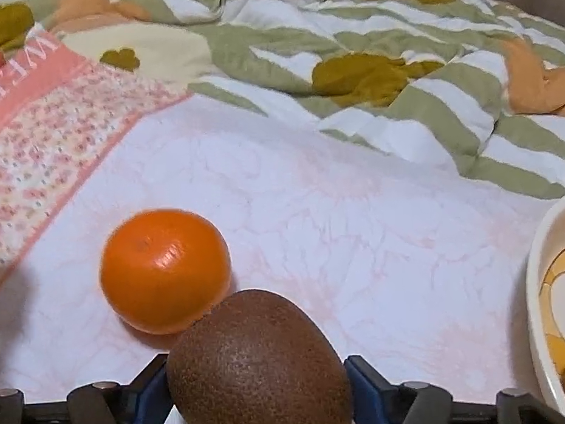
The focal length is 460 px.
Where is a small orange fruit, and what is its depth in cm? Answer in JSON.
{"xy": [164, 273], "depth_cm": 18.2}
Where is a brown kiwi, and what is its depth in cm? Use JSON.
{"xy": [258, 382], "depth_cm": 11.8}
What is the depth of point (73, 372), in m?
0.194
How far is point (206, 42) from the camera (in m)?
0.646
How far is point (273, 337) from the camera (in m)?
0.125
